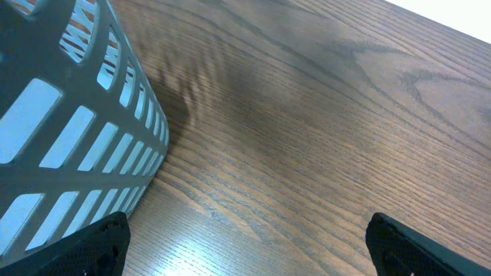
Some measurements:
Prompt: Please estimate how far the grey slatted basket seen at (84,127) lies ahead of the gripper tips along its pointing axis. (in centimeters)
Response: Roughly 1.9 cm

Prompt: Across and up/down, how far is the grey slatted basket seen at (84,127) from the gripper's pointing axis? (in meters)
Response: 0.064 m left / 0.033 m up

